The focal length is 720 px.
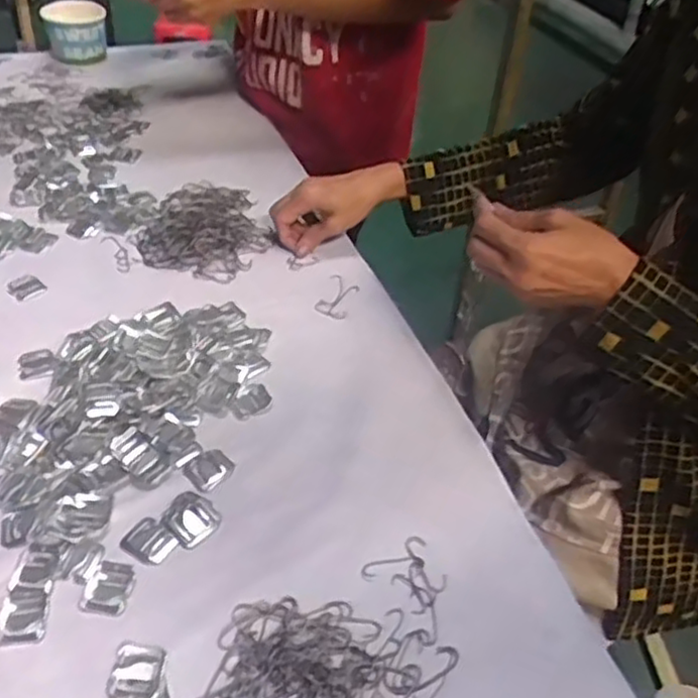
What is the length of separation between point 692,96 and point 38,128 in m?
0.789

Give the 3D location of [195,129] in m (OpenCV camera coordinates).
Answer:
(-0.208, -0.296, 0.979)

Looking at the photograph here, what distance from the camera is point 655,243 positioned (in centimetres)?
60.5

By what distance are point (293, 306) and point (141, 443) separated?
225mm

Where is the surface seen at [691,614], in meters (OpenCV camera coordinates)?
(0.326, 0.253, 0.686)

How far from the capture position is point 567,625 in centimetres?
50.6

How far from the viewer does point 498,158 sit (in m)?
0.782

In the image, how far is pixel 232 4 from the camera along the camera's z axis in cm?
85.1

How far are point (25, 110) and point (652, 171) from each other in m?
0.819

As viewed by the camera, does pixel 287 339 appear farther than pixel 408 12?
No

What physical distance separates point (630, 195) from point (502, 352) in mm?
216

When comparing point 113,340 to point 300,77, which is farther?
point 300,77

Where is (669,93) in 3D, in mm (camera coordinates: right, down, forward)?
(284, -226, 643)

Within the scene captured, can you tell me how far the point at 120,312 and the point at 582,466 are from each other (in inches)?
18.44

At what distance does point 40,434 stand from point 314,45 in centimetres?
60.1

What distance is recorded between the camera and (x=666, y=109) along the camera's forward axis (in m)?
0.680

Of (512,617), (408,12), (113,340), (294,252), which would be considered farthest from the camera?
(408,12)

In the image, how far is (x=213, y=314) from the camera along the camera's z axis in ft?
2.315

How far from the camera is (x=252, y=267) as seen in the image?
2.541ft

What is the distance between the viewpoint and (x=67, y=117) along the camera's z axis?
3.244ft

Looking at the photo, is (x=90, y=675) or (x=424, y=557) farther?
(x=424, y=557)

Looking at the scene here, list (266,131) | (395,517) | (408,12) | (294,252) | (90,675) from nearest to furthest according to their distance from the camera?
(90,675)
(395,517)
(294,252)
(408,12)
(266,131)

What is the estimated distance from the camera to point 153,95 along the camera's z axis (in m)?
1.052
